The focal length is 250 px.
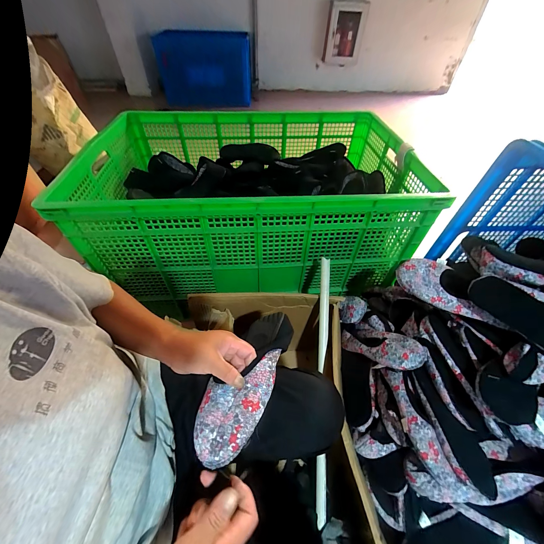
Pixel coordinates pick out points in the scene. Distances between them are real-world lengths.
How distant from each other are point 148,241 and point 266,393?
0.522 m

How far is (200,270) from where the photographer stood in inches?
30.12

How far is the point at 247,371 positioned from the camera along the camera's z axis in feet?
1.172

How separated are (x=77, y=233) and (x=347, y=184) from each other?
829mm

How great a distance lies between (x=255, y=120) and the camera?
101.0 cm

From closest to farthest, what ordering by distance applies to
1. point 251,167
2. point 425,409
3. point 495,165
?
point 425,409, point 495,165, point 251,167

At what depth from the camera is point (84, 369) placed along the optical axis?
265 mm

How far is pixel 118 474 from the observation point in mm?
286

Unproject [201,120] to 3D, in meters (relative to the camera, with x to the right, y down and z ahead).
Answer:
(-0.287, -0.612, 1.001)

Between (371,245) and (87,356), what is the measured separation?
0.712 metres

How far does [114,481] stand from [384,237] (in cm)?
75.5

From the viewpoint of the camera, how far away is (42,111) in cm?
112.8

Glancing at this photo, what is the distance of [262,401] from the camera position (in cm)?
33.0

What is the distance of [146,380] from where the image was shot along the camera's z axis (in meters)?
0.397

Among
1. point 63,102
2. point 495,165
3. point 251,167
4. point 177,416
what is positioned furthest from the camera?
point 63,102

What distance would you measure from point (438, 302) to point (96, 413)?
2.004 ft

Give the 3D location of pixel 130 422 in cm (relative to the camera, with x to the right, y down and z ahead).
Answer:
(-17.9, 19.1, 31.5)

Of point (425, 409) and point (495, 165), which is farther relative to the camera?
point (495, 165)

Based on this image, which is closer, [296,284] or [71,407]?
[71,407]

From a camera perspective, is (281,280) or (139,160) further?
(139,160)

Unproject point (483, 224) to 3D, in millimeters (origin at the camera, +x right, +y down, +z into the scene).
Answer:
(601, -135, 703)

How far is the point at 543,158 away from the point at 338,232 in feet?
1.528

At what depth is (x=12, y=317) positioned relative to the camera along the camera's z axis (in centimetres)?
20.1
